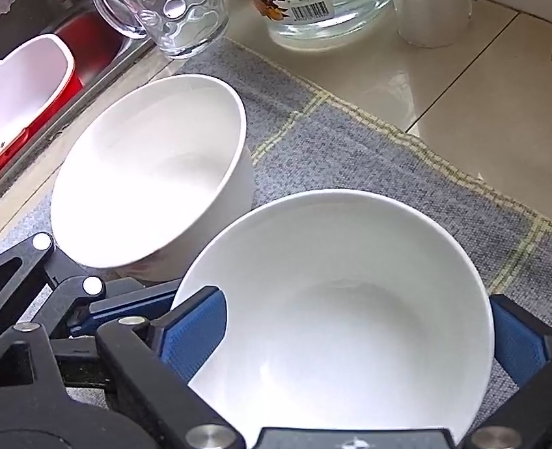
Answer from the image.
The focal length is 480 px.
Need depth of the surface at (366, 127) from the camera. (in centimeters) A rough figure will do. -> approx. 25 cm
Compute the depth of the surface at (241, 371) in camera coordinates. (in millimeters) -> approx. 152 mm
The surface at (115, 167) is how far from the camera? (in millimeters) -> approx. 260 mm
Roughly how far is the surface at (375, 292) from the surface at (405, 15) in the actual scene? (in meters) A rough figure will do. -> approx. 0.19 m
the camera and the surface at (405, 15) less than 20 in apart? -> yes
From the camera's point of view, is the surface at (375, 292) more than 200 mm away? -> no
